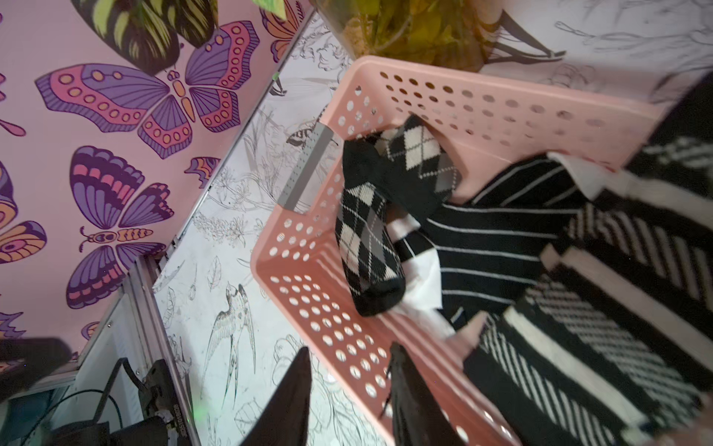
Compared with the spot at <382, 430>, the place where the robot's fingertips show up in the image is higher.
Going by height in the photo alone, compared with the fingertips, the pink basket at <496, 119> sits higher.
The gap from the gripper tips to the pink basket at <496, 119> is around 7.3 in.
